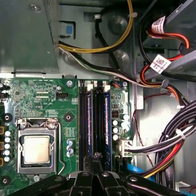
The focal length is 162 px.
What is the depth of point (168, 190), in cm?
9.1
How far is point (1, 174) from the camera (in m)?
0.192
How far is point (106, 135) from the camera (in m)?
0.190
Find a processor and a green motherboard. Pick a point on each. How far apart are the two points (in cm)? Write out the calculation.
Processor: pixel (36, 150), depth ~ 19.3 cm
Green motherboard: pixel (34, 102), depth ~ 20.3 cm
Gap across the image ~ 5.7 cm
Depth gap = 20.3 - 19.3 = 1.0 cm
Straight-line distance = sqrt(gap across the image**2 + depth gap**2) = sqrt(5.7**2 + 1.0**2) = 5.8 cm
